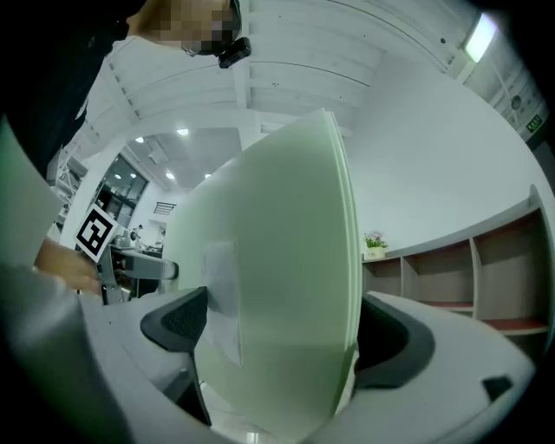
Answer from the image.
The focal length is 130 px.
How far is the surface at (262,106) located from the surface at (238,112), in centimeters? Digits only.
35.3
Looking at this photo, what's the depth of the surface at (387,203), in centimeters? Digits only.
78.7
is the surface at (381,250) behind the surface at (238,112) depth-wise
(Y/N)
N.
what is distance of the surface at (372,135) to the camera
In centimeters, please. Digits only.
95.1
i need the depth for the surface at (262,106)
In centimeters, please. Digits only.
138.9
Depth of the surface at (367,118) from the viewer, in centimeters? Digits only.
100.3
